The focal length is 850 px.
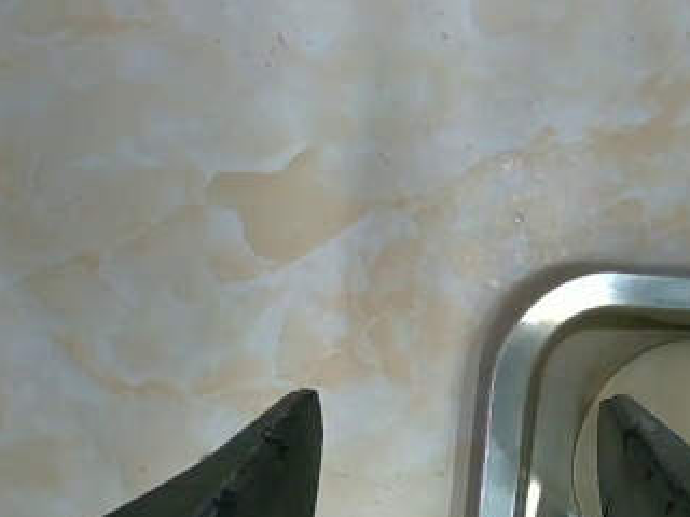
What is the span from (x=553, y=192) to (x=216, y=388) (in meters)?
0.114

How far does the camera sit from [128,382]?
235mm

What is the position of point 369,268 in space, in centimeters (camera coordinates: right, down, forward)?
(0.8, 0.3, 24.4)

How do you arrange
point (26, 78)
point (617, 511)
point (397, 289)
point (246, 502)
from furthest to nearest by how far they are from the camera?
point (397, 289) → point (26, 78) → point (617, 511) → point (246, 502)

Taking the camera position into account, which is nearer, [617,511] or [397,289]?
[617,511]

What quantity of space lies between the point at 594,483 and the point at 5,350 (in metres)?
0.174

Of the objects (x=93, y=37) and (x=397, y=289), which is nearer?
(x=93, y=37)

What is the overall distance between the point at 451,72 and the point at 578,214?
58mm

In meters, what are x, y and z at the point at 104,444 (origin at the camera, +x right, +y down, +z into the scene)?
(-0.065, 0.051, 0.236)

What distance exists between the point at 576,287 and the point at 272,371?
0.303 feet

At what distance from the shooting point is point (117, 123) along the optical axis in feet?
0.745

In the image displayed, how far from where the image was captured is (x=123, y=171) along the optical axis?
0.750 ft

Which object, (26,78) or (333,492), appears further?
(333,492)

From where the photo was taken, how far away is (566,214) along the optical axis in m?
0.252

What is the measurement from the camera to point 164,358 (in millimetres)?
237

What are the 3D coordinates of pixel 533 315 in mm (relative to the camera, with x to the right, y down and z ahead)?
(56, 17, 245)

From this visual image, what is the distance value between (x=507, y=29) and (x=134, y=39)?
10.1cm

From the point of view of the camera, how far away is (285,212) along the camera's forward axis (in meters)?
0.237

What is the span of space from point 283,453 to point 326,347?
124 mm

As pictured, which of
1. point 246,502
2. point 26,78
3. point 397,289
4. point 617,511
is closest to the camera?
point 246,502

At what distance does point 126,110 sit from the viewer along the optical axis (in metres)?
0.227

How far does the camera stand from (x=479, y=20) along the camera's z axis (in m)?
0.240

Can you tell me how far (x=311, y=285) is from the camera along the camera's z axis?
24.1 centimetres
